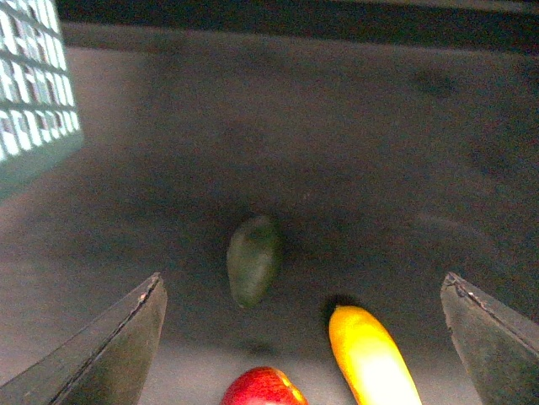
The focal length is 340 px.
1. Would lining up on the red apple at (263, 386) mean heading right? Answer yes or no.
no
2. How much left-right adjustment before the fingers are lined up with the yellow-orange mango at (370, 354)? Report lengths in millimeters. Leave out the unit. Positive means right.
75
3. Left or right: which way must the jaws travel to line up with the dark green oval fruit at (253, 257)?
left
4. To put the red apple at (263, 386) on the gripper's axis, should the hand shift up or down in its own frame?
down
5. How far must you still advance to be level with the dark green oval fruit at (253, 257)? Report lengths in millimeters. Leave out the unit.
183
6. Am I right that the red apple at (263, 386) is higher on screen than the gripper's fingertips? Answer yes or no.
no
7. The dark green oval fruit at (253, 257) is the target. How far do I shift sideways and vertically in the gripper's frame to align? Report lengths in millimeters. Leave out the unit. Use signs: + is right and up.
[-25, -138]
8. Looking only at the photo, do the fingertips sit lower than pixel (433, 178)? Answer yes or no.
yes
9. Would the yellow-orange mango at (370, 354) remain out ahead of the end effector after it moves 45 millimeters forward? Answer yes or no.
yes
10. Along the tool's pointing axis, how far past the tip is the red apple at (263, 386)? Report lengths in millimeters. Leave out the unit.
86
